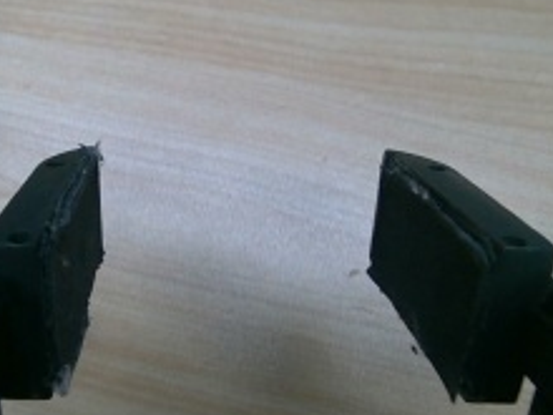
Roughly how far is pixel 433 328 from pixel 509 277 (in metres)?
0.02

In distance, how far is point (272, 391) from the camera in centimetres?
12.4

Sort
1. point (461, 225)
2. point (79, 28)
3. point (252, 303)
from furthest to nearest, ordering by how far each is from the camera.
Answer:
point (79, 28), point (252, 303), point (461, 225)

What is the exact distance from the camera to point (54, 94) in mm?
144

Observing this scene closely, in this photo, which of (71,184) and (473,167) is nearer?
(71,184)

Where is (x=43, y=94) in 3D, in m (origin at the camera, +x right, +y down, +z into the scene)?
(-0.065, -0.032, 0.144)

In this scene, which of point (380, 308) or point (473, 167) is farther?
point (473, 167)

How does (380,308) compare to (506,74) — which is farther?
(506,74)

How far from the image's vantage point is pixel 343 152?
0.15m

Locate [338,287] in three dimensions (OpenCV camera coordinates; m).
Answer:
(0.014, 0.019, 0.136)

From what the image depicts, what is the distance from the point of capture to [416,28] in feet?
0.57

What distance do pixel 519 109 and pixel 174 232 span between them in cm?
10.5

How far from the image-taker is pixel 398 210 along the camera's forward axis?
9.6 centimetres

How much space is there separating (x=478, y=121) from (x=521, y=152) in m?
0.01

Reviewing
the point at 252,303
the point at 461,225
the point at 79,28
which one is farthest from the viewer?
the point at 79,28

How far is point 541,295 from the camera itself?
0.08m

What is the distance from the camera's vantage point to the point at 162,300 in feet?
0.42

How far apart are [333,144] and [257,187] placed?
2.5 centimetres

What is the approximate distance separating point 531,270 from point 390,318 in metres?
0.06

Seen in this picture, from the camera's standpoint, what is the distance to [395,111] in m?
0.16

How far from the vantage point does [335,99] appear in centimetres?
15.8

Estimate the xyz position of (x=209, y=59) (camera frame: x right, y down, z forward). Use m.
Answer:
(-0.020, -0.044, 0.157)

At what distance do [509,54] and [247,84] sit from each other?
0.08m
